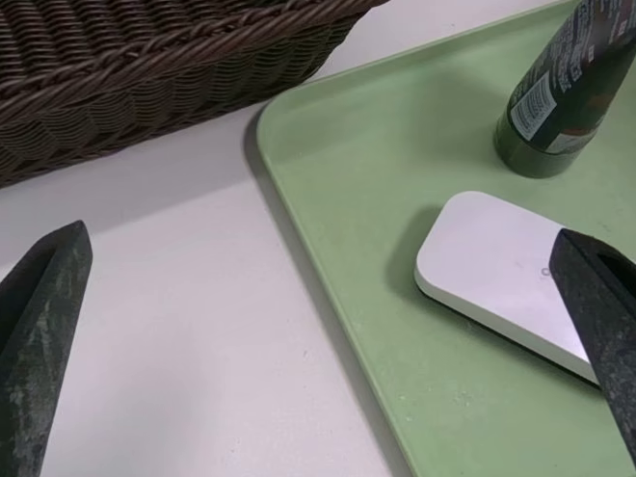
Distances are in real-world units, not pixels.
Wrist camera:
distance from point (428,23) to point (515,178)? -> Roughly 4.9 in.
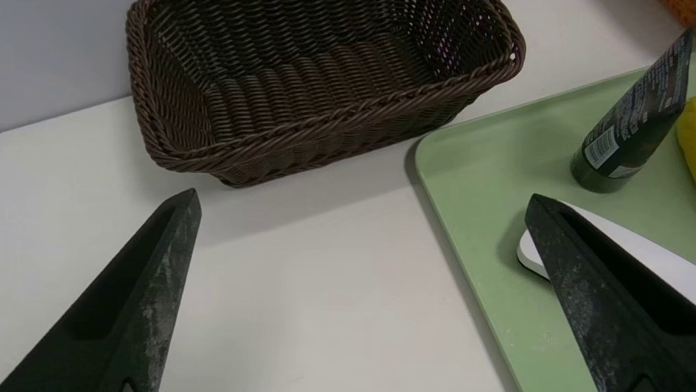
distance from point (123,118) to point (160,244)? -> Roughly 16.9 in.
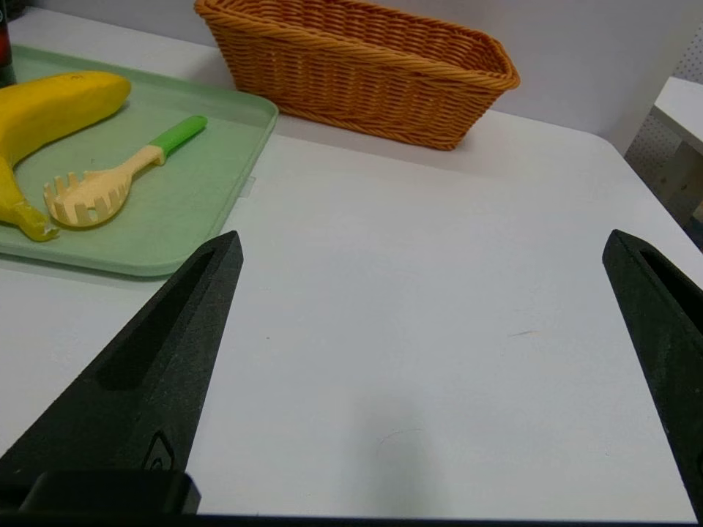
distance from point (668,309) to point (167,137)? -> Roughly 13.8 in.
